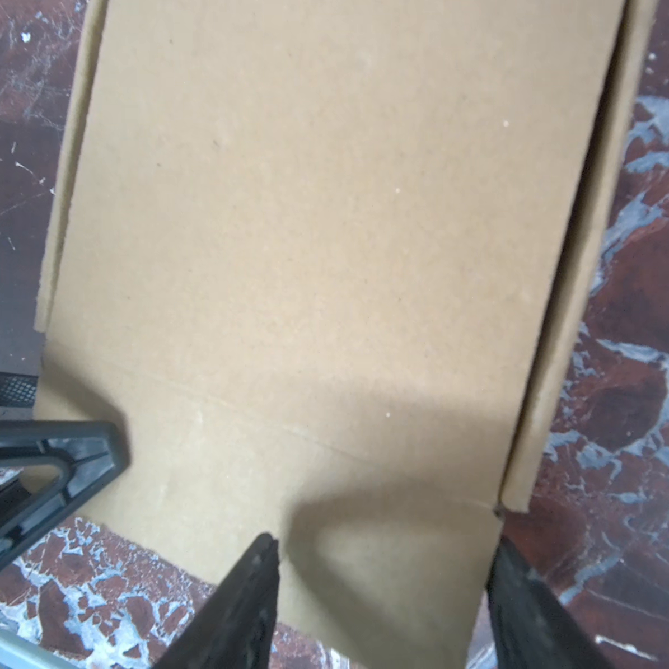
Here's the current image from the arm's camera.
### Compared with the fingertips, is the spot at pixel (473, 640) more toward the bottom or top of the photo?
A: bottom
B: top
A: bottom

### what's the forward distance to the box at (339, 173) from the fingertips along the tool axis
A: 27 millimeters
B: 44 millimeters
B: 44 millimeters

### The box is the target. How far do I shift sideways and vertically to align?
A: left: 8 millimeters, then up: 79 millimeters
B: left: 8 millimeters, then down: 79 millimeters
A: left: 8 millimeters, then up: 79 millimeters

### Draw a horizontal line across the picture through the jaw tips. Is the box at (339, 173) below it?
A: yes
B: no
B: no

